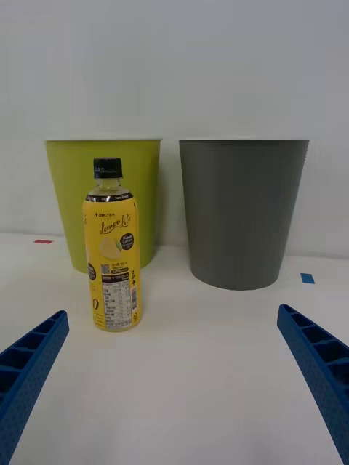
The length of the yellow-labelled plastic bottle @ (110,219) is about 20.7 centimeters.
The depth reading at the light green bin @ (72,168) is 42.6 centimeters.
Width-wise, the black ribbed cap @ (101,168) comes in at 2.0 centimeters.
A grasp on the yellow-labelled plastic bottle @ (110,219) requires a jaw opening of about 5.9 centimeters.
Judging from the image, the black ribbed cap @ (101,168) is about 2.9 centimeters long.
